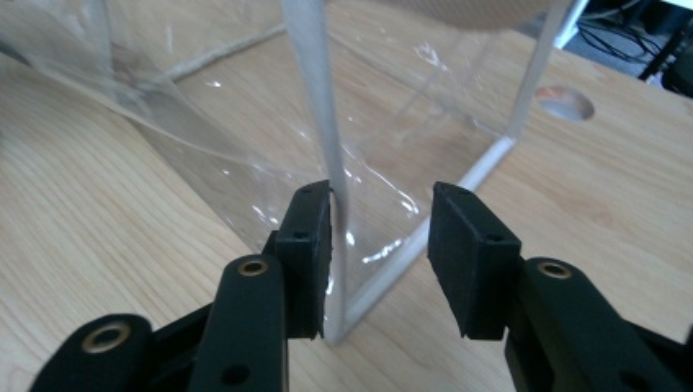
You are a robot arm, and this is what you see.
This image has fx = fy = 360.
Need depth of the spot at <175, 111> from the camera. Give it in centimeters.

27.7 cm

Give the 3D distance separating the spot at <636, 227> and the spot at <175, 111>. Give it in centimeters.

33.7 cm

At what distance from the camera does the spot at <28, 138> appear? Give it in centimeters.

25.1 cm

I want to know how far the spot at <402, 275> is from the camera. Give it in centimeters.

20.3 cm

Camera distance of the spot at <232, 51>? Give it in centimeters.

33.4 cm

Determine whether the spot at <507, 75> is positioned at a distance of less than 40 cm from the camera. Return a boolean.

true

